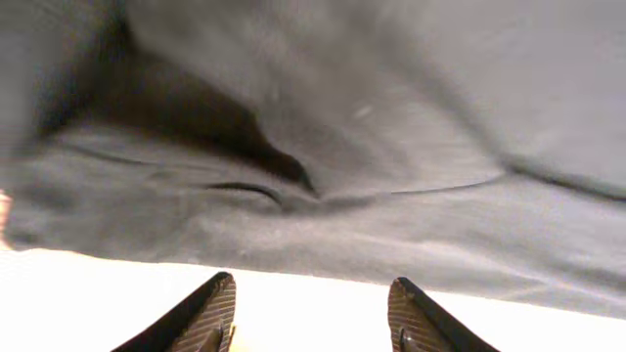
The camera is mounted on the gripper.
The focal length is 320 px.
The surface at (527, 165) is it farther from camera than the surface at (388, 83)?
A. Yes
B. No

A.

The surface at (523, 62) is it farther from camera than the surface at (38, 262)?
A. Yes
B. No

B.

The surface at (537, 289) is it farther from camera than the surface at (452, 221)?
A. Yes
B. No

A.

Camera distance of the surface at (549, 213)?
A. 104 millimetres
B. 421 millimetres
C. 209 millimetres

C.

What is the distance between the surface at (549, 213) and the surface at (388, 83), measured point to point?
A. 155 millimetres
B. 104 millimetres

A.

